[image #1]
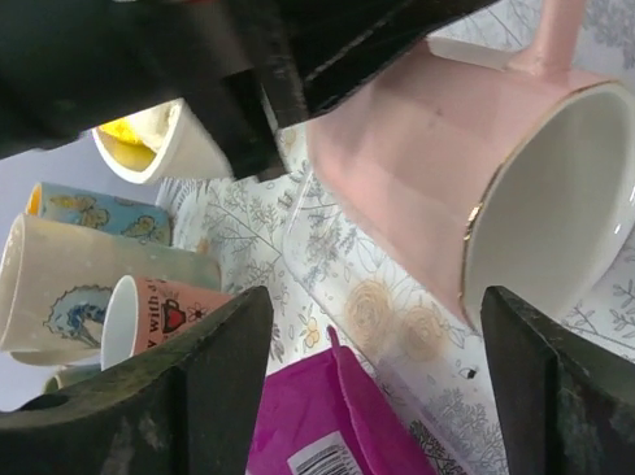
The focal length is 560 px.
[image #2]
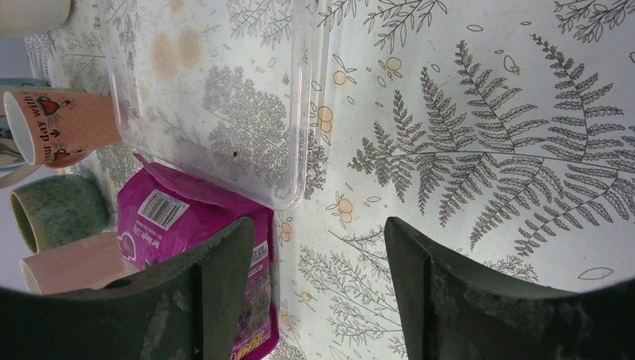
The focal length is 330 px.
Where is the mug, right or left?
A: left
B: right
A
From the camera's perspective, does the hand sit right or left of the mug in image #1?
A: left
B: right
A
